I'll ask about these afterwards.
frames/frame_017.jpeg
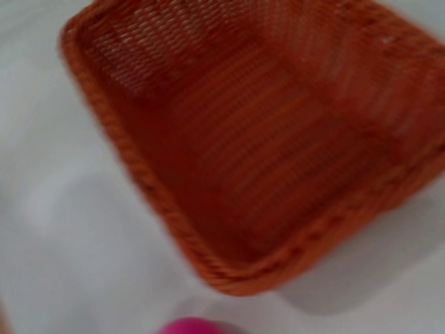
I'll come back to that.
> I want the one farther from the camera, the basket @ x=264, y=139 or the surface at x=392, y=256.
basket @ x=264, y=139
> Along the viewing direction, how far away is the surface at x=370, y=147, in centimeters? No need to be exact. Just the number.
33
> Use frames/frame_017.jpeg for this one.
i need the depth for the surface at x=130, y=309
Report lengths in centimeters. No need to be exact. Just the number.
33
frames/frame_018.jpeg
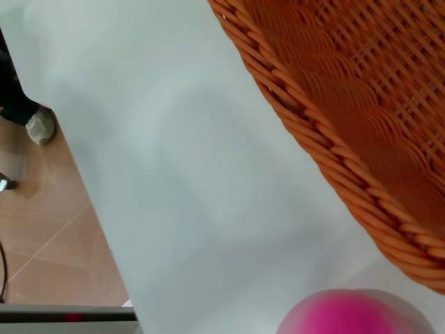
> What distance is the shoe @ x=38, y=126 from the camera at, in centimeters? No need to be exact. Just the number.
176
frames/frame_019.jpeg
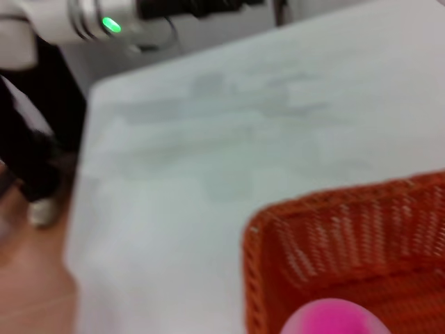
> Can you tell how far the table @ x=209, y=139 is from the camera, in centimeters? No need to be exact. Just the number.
56
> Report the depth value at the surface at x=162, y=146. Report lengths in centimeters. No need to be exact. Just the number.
59
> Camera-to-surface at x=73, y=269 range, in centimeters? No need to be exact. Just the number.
46
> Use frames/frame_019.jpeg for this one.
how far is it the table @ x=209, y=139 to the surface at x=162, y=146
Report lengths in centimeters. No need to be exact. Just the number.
7
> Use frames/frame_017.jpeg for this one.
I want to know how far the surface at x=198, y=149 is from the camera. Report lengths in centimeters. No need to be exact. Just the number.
37
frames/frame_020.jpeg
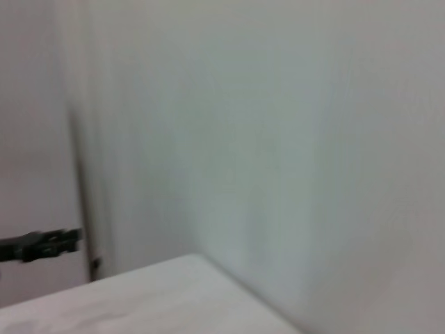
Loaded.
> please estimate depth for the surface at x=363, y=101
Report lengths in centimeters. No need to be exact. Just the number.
39
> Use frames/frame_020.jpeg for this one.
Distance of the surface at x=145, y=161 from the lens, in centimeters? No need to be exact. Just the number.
86
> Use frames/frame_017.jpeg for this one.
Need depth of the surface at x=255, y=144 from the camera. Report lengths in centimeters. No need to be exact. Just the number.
36
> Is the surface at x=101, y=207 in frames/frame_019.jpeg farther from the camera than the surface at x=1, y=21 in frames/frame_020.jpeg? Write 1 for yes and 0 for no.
0
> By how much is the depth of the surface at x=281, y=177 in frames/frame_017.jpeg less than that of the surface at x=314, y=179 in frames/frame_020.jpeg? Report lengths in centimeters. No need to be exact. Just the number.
12
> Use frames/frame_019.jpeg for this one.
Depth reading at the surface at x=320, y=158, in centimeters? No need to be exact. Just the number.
50
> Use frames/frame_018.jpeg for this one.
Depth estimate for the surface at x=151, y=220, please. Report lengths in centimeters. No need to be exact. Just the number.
31
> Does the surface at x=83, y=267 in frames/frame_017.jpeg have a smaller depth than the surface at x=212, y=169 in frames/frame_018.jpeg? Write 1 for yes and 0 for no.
0
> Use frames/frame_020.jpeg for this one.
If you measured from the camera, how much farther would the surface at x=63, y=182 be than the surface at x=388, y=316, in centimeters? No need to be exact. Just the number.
79
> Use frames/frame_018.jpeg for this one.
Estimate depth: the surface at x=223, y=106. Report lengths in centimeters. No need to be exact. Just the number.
30
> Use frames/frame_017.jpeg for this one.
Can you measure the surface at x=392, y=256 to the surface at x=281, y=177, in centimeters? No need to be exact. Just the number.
10
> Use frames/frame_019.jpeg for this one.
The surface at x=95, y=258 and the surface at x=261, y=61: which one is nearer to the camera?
surface at x=95, y=258
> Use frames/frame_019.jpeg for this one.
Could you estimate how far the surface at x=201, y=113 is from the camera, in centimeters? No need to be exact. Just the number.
62
